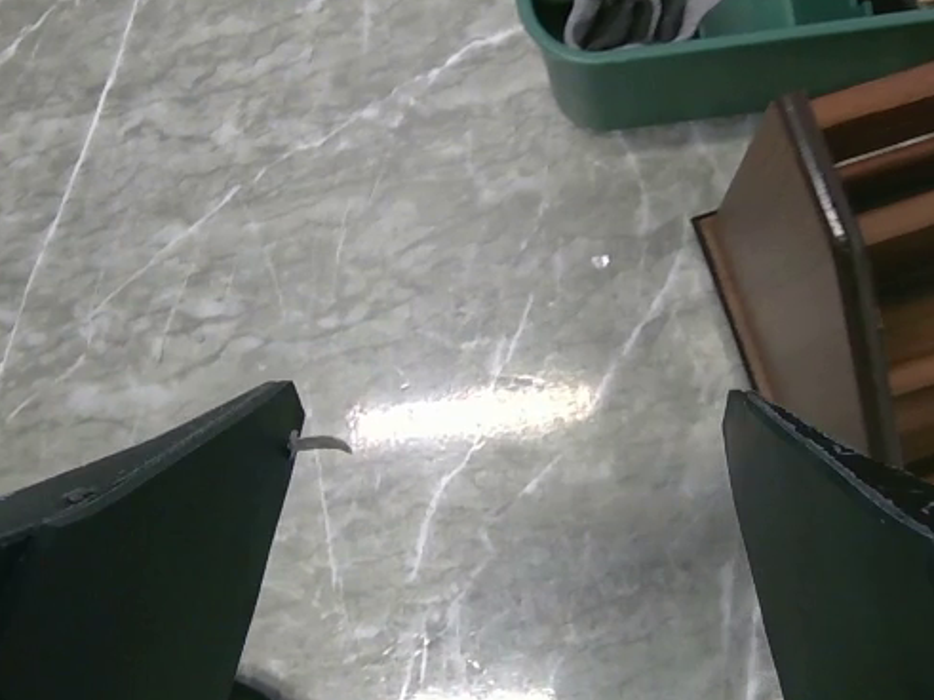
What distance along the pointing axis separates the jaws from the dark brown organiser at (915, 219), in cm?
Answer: Roughly 6.2 cm ahead of the tips.
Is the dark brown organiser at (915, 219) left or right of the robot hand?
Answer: Right.
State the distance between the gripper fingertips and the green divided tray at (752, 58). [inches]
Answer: Something like 7.3 in.
